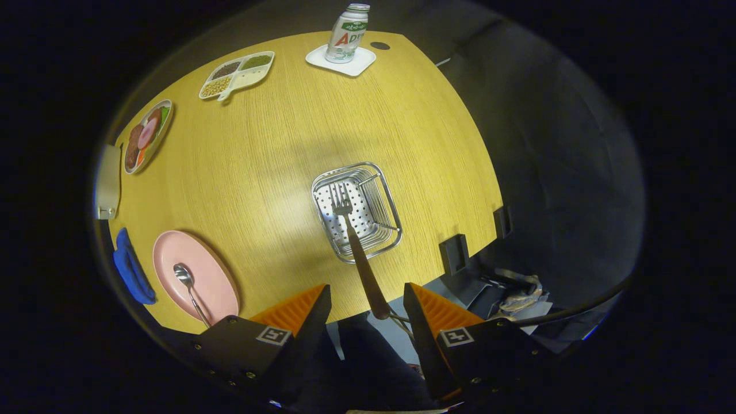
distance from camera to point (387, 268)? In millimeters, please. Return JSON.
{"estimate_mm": 309}
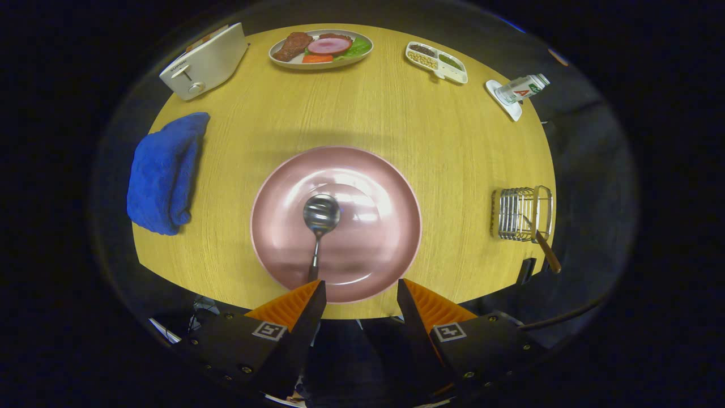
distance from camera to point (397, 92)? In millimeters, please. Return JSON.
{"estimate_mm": 259}
